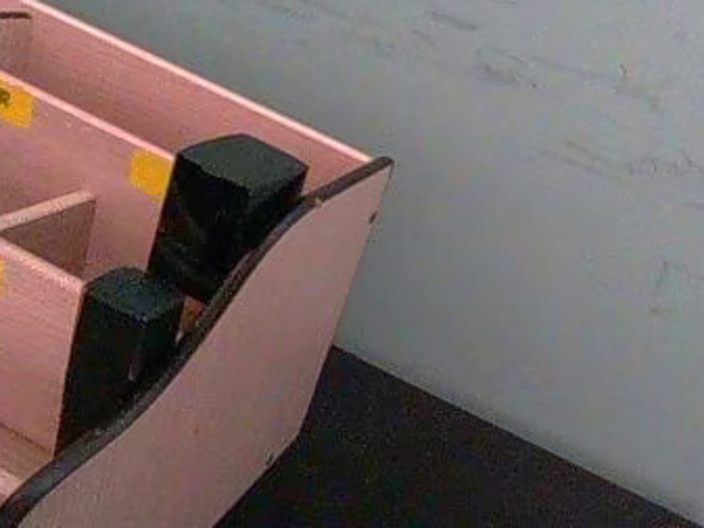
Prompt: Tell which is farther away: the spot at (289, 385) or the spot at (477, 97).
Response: The spot at (477, 97).

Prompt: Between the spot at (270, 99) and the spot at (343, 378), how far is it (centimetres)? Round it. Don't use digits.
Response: Fifteen centimetres.

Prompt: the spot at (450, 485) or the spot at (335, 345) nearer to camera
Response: The spot at (450, 485).

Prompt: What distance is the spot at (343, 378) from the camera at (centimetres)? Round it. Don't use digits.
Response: Forty-three centimetres.

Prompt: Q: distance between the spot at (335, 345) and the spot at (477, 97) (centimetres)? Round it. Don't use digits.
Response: Sixteen centimetres.

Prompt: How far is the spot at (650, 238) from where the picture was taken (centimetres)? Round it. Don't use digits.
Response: Thirty-eight centimetres.

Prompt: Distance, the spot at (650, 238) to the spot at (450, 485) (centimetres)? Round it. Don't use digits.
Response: Fifteen centimetres.

